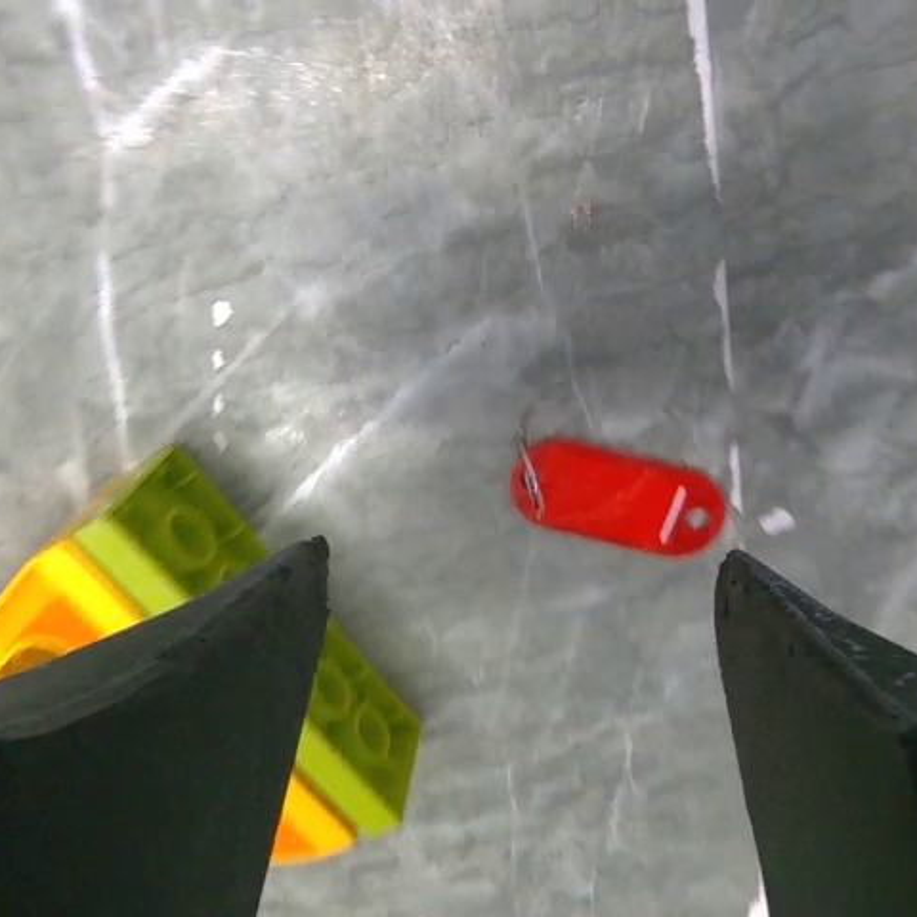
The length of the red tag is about 49 millimeters.
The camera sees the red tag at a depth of 184 millimeters.
